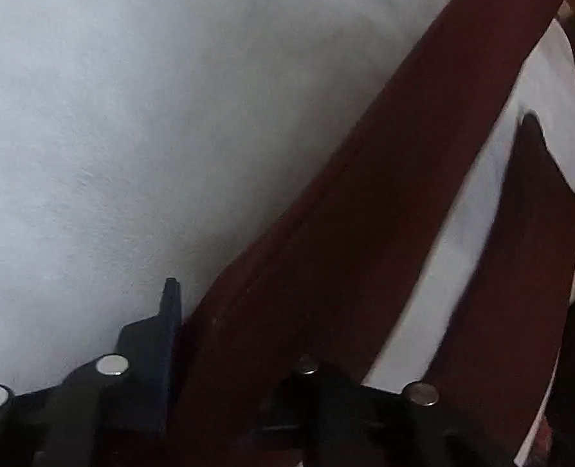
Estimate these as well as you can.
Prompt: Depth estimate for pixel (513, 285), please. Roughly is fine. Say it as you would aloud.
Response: Two hundred twenty-seven millimetres.

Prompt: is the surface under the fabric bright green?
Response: no, the surface is a pale greyish white.

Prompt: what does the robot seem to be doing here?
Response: handling a piece of fabric

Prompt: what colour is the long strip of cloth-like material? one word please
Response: maroon

